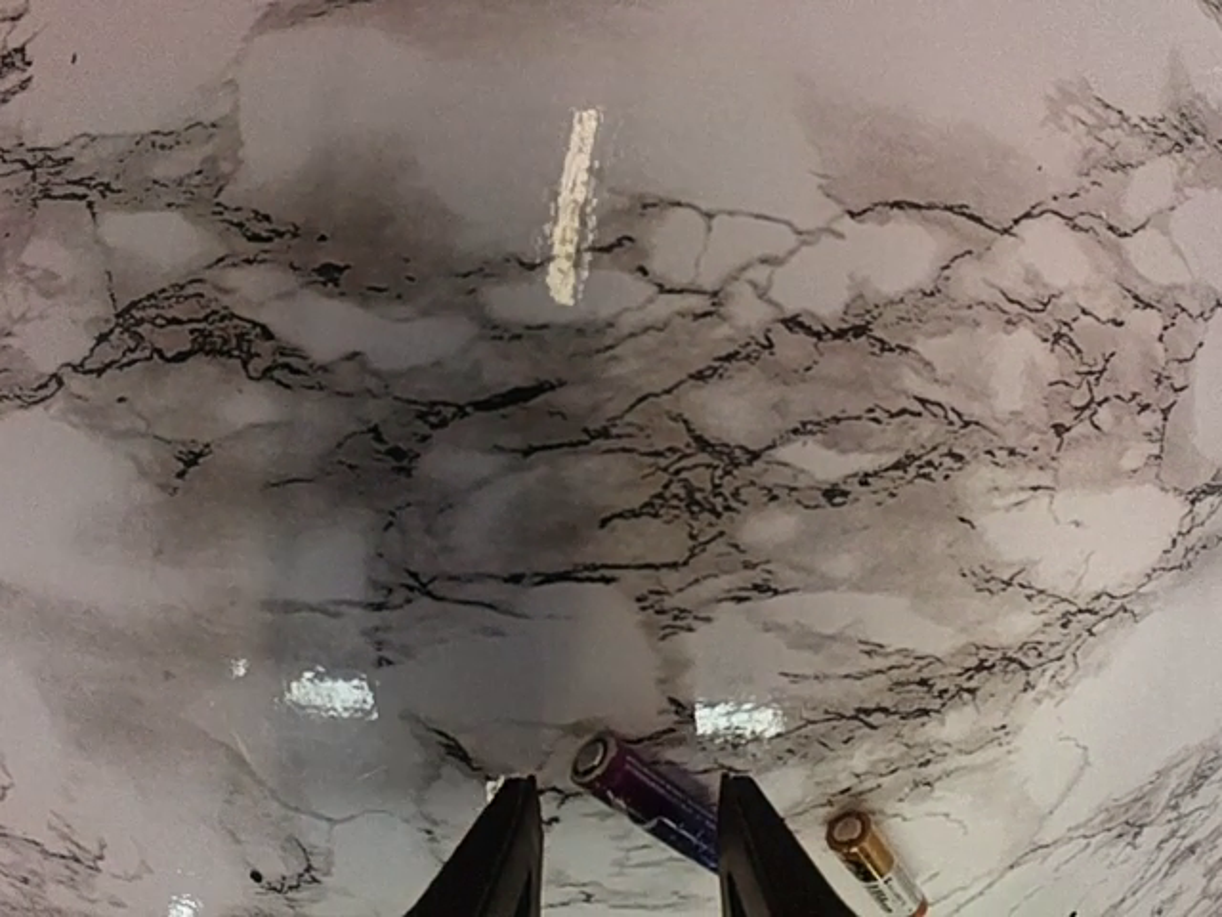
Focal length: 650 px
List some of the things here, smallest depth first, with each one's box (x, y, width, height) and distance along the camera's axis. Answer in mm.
- purple battery: [571, 734, 147, 139]; 100 mm
- copper battery: [827, 812, 101, 105]; 109 mm

